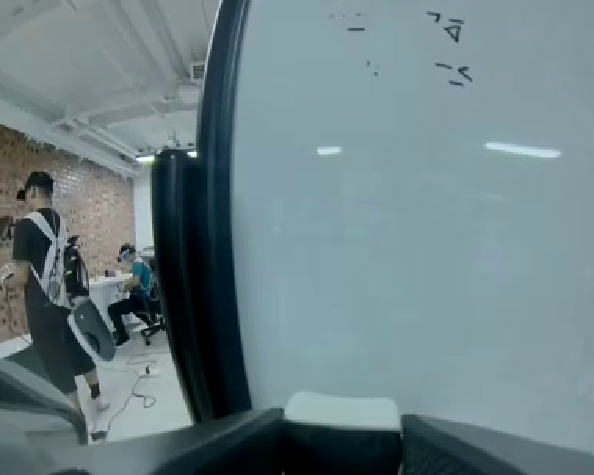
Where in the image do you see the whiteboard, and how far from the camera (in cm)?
(470, 207), 10.1 cm

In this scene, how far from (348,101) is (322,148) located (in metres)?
0.03

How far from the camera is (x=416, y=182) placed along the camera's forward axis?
0.11 metres

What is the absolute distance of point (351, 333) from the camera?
11.0 cm

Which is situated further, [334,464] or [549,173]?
[549,173]

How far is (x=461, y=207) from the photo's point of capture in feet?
0.34

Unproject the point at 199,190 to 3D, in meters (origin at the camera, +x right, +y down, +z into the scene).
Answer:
(-0.049, -0.025, 0.122)

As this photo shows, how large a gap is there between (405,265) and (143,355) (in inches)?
118.91

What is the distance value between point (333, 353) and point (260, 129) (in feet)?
0.39

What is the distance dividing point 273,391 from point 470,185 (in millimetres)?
155

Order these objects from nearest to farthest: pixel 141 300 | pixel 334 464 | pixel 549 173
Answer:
1. pixel 334 464
2. pixel 549 173
3. pixel 141 300

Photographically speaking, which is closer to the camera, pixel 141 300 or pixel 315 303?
pixel 315 303

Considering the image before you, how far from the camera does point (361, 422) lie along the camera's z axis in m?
0.07

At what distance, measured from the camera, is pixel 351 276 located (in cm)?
11.1

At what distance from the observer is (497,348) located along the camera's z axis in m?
0.10

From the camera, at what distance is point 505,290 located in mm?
96

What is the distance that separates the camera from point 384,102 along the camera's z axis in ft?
0.36

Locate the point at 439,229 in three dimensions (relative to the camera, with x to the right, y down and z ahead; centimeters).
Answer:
(6.9, -0.6, 10.4)
